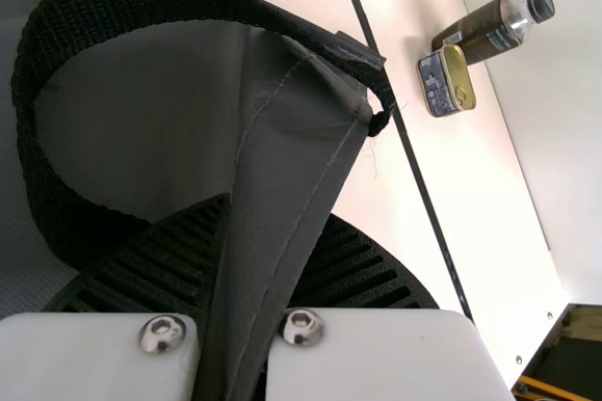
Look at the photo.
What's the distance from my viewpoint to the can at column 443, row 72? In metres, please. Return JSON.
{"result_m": 0.597}
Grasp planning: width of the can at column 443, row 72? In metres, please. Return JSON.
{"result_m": 0.072}
